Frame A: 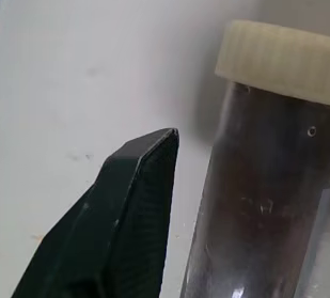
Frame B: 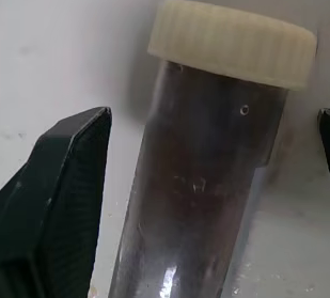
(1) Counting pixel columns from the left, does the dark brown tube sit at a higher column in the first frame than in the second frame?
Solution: Yes
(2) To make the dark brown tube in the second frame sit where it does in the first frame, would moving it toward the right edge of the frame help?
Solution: Yes
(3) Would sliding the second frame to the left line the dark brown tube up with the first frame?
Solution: No
